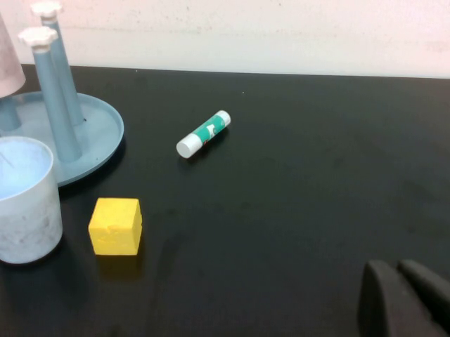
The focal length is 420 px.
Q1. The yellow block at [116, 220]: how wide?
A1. 4.2 centimeters

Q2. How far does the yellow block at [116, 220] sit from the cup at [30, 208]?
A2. 5.8 centimeters

